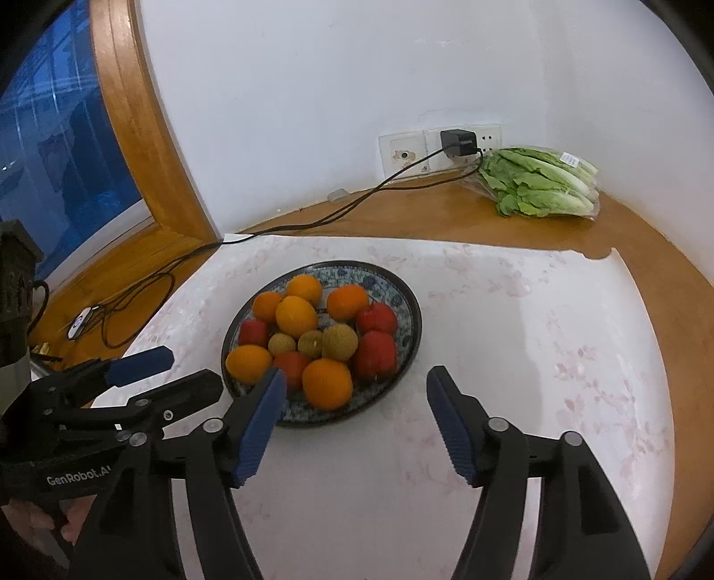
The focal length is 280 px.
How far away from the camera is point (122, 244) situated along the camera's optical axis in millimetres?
399

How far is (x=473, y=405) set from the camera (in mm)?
86

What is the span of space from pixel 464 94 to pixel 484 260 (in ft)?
1.202

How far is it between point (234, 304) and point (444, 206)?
317 millimetres

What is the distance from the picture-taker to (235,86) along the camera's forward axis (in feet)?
0.996

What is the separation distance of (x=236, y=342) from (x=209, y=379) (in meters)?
0.118

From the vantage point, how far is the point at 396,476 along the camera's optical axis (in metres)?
0.145

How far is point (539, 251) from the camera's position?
0.861ft

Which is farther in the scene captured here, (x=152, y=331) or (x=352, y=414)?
(x=152, y=331)

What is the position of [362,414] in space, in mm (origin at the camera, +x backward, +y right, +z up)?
(-181, 4, -79)

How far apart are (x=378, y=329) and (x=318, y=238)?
0.724 ft

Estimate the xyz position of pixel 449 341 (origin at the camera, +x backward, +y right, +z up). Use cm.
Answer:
(-20.9, 7.3, -3.3)

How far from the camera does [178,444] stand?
67 millimetres

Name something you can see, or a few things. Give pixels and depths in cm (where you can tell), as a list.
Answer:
- blue patterned plate (408,295): 22.9 cm
- wall charger (457,142): 37.0 cm
- wooden tabletop (446,214): 35.9 cm
- black cable (315,224)
- white floral cloth (535,335): 19.0 cm

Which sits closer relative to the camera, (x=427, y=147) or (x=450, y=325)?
(x=450, y=325)

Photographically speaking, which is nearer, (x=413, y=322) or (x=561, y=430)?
(x=561, y=430)

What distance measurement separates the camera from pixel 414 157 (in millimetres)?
445

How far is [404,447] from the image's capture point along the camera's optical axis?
15.8cm
